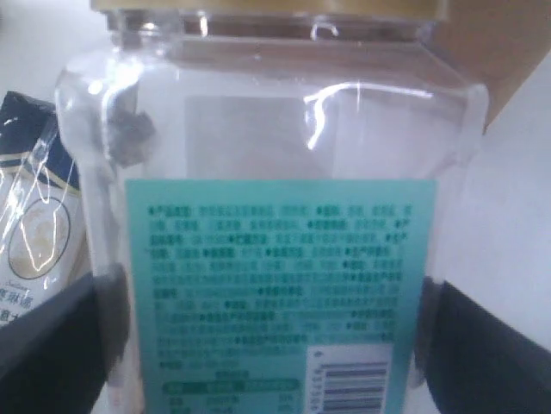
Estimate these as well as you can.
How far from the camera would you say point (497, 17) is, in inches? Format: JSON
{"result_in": 6.8}
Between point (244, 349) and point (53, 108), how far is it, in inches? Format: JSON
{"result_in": 9.3}
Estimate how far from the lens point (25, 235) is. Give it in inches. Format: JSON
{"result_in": 8.9}
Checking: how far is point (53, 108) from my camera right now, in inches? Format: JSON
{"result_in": 9.9}
